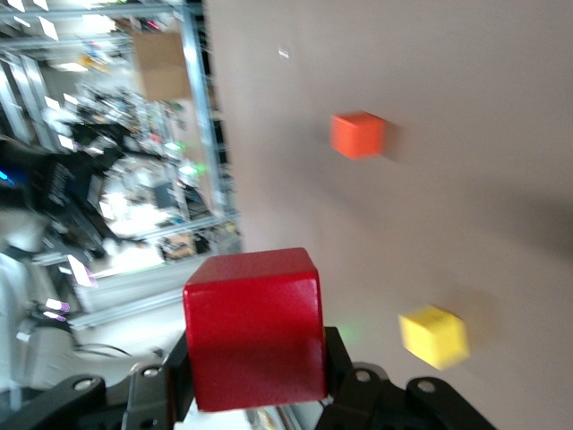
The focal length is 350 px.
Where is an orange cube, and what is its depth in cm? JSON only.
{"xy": [356, 138], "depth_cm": 45.9}
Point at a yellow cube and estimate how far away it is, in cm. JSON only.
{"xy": [434, 335], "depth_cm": 40.0}
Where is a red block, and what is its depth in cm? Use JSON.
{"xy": [253, 309], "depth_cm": 13.1}
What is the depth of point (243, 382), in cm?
13.2
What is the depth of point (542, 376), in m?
0.335
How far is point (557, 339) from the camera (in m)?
0.311
